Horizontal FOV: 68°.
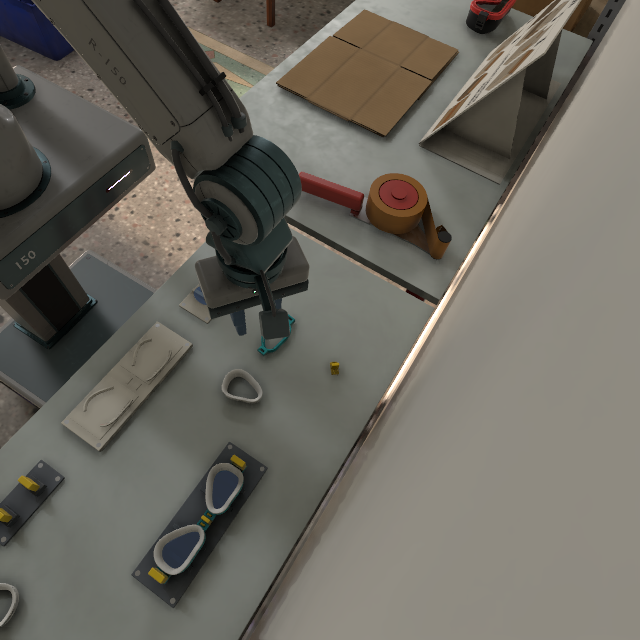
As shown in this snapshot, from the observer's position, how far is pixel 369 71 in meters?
1.105

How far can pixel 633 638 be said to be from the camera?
2.7 centimetres

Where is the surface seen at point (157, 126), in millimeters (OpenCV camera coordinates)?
(-120, -142, 345)

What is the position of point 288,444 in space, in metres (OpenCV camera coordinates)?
(-0.046, 0.182, 0.685)

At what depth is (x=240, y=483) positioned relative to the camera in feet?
2.048

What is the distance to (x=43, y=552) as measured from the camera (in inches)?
23.40

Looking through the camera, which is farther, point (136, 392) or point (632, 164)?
point (136, 392)

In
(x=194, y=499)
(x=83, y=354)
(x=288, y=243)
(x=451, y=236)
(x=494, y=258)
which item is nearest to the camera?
(x=494, y=258)

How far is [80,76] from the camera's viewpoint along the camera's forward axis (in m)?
2.156

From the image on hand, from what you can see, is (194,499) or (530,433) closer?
(530,433)

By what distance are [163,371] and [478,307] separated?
1.871ft

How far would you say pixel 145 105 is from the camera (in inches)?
13.18

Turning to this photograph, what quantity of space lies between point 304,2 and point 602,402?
3110mm

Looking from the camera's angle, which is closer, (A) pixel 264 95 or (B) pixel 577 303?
(B) pixel 577 303

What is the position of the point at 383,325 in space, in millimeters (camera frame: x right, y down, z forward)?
(107, 9, 793)

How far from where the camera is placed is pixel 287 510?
2.105 feet

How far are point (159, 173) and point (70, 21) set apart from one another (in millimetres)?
1722

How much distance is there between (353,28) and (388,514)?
1316 mm

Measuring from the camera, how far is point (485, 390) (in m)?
0.109

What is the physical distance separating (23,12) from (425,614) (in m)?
2.714

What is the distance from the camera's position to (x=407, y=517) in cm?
11.2

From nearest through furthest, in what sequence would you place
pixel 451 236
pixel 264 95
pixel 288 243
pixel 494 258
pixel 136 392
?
pixel 494 258, pixel 288 243, pixel 136 392, pixel 451 236, pixel 264 95

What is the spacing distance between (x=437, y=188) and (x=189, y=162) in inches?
27.75
